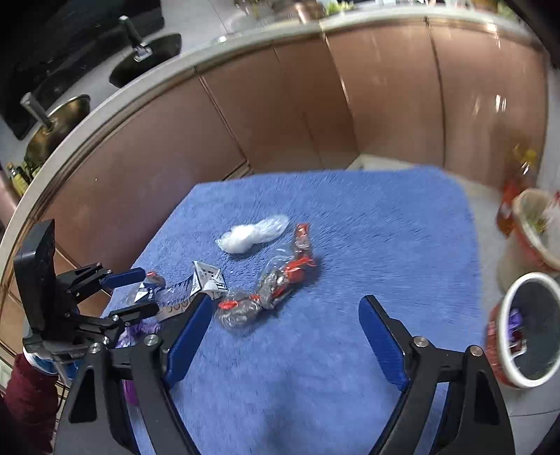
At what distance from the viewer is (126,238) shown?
0.452 m

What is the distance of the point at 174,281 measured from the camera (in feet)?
1.001

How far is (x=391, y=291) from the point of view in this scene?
17.6 cm

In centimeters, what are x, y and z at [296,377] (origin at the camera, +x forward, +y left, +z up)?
(15.8, -1.0, -11.9)

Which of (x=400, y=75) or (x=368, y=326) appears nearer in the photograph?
(x=368, y=326)

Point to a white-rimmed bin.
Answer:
(529, 329)

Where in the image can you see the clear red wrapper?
(277, 284)

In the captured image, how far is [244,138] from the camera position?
0.590 m

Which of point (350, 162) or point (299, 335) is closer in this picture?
point (299, 335)

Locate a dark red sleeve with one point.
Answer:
[28, 396]

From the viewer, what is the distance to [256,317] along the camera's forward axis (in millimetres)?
213

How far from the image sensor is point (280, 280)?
0.687 feet

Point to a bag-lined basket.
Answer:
(533, 222)

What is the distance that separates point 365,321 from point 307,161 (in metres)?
0.779

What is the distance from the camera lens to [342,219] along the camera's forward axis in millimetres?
256

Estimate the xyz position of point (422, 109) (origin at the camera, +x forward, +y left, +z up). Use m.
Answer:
(0.599, -0.537, 0.503)

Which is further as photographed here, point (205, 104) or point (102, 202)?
point (205, 104)

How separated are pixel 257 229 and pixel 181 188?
1.215 feet

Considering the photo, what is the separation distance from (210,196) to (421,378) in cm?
46.9

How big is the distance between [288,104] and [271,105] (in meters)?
0.075

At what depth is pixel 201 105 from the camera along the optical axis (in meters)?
0.465
